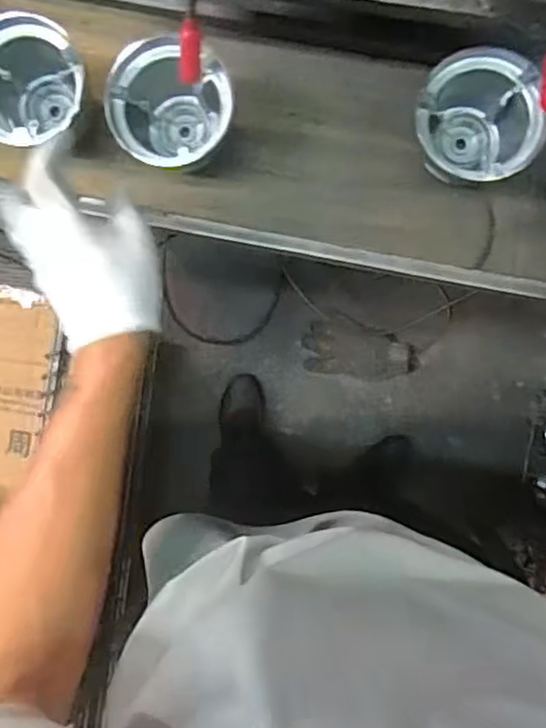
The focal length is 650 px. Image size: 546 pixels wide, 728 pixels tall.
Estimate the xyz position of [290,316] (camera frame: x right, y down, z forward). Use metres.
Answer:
(0.036, -0.096, 1.336)

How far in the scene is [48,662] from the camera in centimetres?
36.0

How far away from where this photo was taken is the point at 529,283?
21.78 inches

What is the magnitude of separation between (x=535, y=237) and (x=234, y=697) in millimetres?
445

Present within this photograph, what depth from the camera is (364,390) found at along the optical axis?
1.342 meters

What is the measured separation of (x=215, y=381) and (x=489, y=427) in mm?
571

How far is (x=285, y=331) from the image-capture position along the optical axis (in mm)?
1345

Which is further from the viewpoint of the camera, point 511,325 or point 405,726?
point 511,325

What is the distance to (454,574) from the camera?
414 mm

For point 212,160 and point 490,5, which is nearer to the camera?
point 490,5

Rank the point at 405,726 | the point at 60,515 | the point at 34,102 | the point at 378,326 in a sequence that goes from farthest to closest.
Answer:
the point at 378,326, the point at 34,102, the point at 60,515, the point at 405,726

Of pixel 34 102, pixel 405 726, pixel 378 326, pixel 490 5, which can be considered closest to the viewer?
pixel 405 726

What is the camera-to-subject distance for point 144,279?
16.99 inches

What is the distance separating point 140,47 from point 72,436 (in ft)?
0.958

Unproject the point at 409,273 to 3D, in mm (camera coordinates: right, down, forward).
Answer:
(115, -76, 551)

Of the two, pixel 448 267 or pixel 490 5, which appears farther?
pixel 448 267

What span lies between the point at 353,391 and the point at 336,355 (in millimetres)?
82

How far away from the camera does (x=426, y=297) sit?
1.307 m

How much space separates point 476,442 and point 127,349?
1064mm

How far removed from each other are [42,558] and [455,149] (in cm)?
43.7

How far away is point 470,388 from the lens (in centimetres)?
134.0

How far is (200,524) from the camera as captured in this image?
0.510m

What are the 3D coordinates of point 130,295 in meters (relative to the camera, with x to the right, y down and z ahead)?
(-0.093, -0.044, 0.424)
